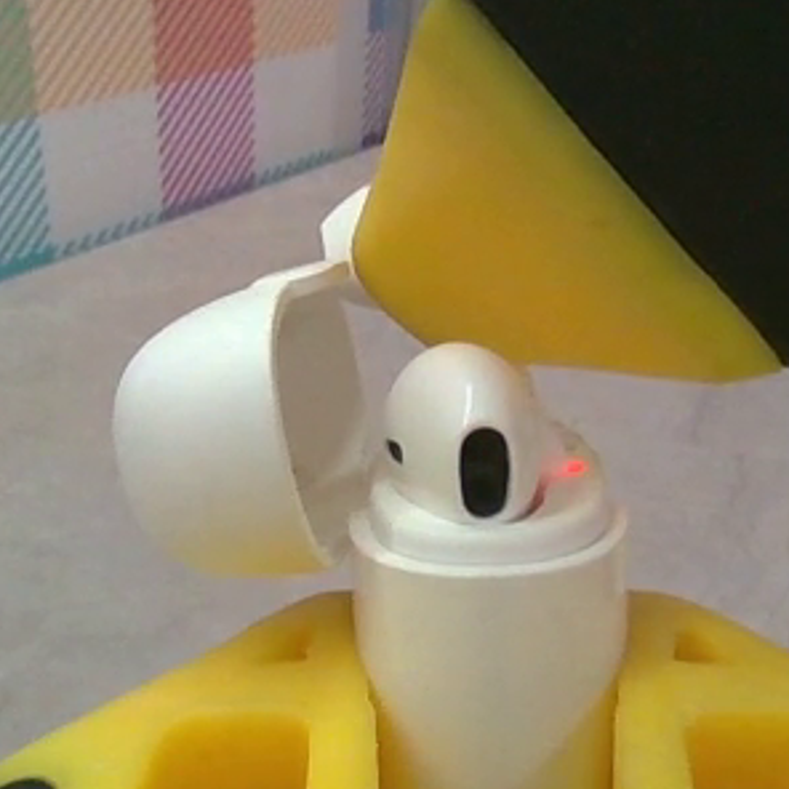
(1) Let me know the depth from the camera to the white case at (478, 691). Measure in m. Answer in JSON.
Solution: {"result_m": 0.068}
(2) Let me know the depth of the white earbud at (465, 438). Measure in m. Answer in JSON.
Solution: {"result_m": 0.070}
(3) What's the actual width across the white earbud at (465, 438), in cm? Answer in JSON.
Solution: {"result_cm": 1.2}
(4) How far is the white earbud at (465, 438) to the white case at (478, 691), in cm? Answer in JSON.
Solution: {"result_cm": 1.6}
